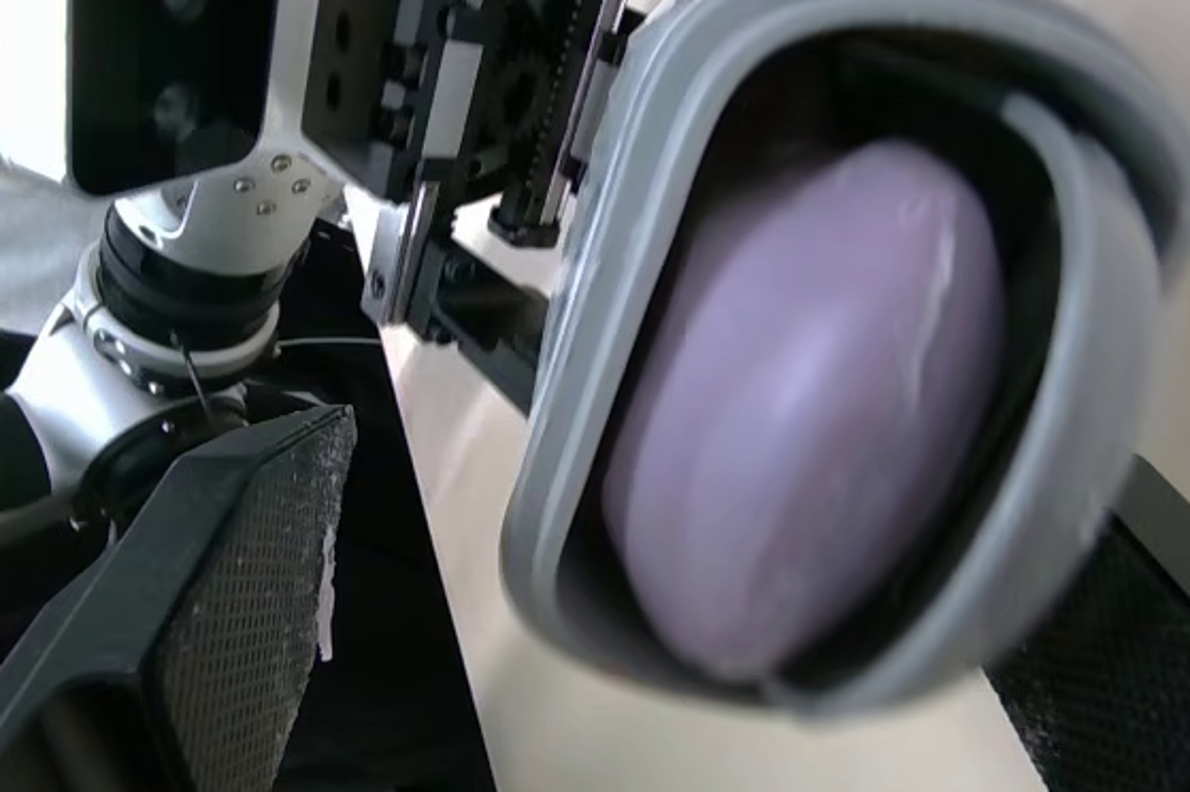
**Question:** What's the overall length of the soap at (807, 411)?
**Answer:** It's about 1.6 inches long.

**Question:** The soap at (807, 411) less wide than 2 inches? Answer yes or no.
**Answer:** Yes.

